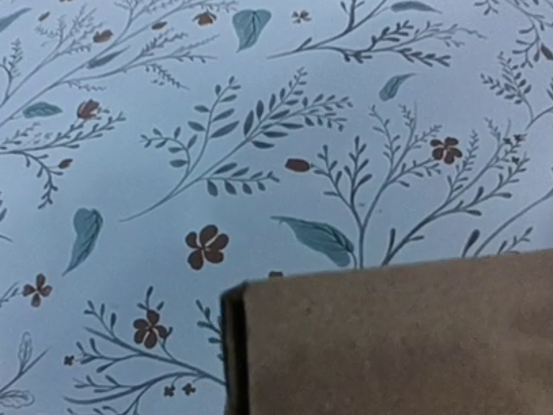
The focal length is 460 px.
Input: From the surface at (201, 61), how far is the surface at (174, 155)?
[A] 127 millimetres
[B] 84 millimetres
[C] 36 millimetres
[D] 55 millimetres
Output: [D]
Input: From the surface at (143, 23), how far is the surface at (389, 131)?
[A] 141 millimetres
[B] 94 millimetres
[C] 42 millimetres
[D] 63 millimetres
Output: [A]
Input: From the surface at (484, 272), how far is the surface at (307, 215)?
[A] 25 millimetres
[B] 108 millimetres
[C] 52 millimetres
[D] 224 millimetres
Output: [B]
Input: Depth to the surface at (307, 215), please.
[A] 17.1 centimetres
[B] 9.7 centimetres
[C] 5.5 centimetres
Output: [A]
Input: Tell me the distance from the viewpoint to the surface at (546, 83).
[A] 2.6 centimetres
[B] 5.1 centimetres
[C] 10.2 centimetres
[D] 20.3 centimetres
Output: [D]
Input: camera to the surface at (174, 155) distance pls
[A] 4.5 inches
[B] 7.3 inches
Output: [B]
